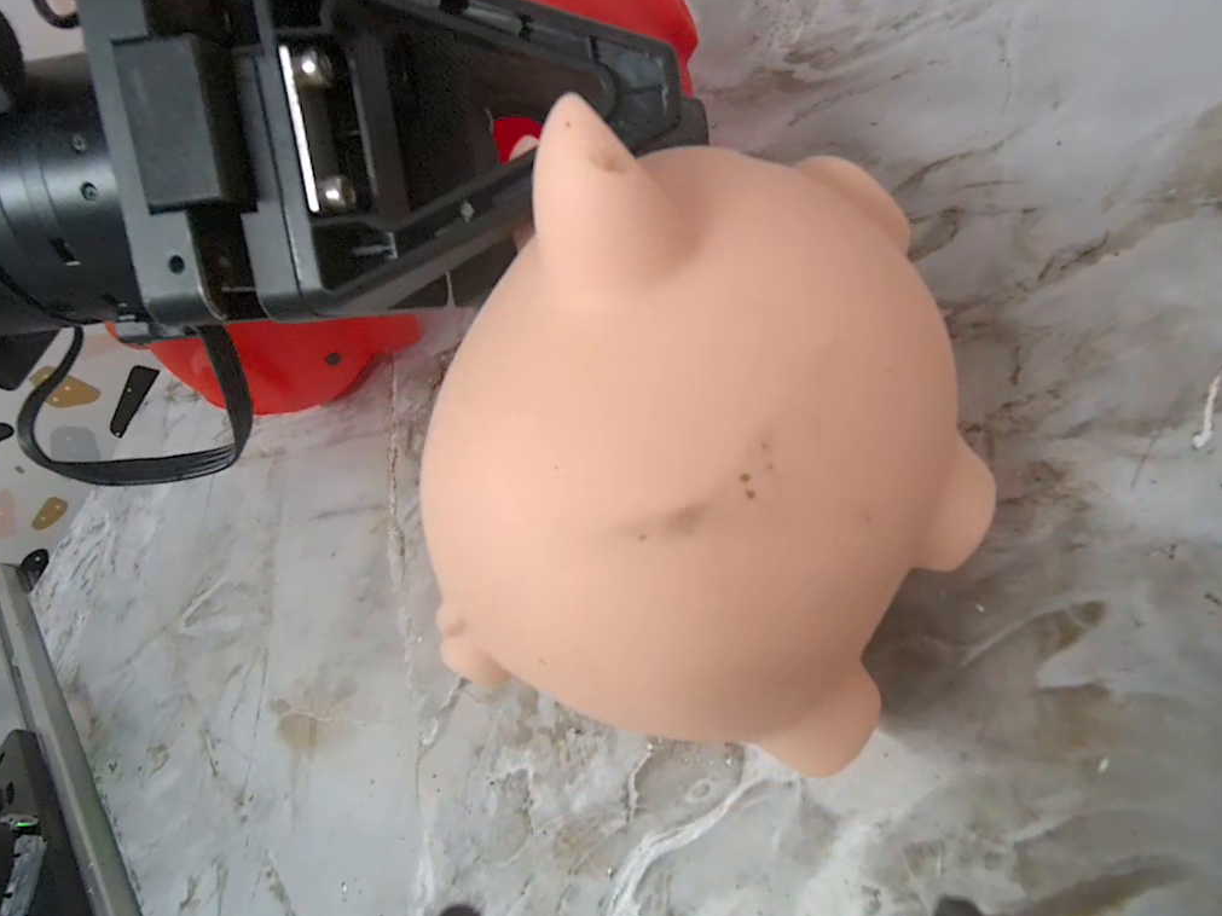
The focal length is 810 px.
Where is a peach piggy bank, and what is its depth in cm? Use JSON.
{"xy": [704, 465], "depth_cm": 12.1}
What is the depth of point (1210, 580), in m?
0.168
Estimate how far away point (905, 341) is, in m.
0.133
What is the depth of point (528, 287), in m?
0.133
